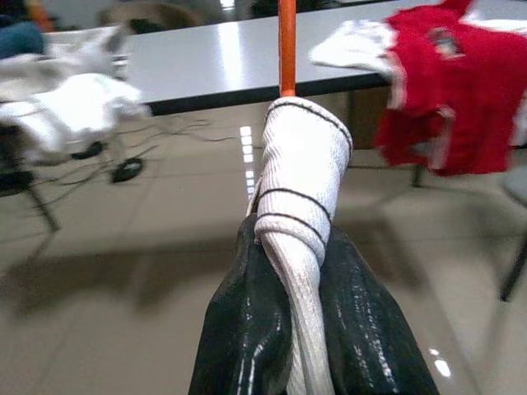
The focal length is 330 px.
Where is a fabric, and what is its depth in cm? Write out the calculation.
Position in the image: (62, 119)
Edges: (22, 137), (137, 90)
Size in the image = sqrt((137 - 22)**2 + (137 - 90)**2) = 124 px
True size ~ 16.5 cm
Depth = focal length * true size / size in the image = 330 * 16.5 / 124 = 43.9 cm
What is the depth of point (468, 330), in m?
0.855
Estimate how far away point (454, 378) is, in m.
0.784
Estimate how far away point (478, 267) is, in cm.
98.7
